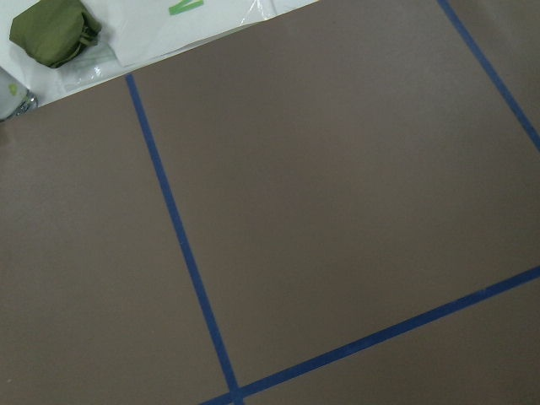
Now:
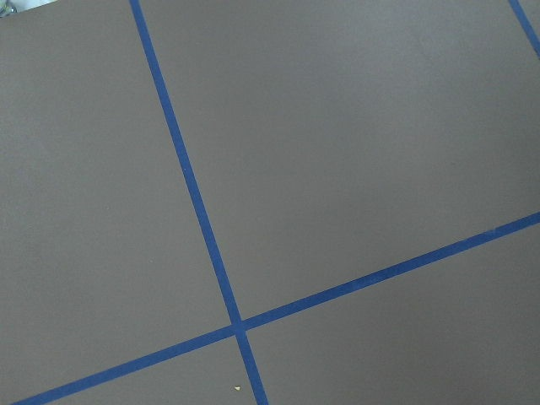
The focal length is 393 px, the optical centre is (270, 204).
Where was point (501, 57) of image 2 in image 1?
[479, 118]
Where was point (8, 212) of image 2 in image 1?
[24, 290]
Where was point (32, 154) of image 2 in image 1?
[46, 235]
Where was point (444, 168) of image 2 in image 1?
[429, 229]
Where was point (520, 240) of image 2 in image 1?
[511, 297]
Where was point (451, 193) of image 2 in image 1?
[438, 253]
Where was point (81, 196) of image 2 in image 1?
[89, 272]
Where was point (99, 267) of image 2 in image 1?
[106, 340]
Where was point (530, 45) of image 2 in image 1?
[507, 104]
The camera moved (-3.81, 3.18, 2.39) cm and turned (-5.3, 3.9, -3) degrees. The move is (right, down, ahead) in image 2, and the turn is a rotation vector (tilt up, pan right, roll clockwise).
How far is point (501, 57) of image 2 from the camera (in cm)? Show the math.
Same point in image 1: (479, 118)
Lens distortion: small
With the camera's turn undone = (479, 118) rotated by (5.3, -3.9, 3) degrees = (455, 93)
Shift in x = 455 - 501 = -46 px
Pixels from centre = 455 - 270 = 185 px
Depth = (focal length * move right - pixels from centre * move ahead) / shift = (393 * (-3.81) - 185 * 2.39) / (-46) = (-1497.33 - 442.15) / (-46) = -1939.48 / (-46) = 42.2 cm
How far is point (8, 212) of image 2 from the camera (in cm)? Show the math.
Same point in image 1: (24, 290)
Lens distortion: small
With the camera's turn undone = (24, 290) rotated by (5.3, -3.9, 3) degrees = (-14, 242)
Shift in y = 242 - 212 = 30 px
Pixels from centre = 242 - 204 = 38 px
Depth = (focal length * move down - pixels from centre * move ahead) / shift = (393 * 3.18 - 38 * 2.39) / 30 = (1249.74 - 90.82) / 30 = 1158.92 / 30 = 38.6 cm
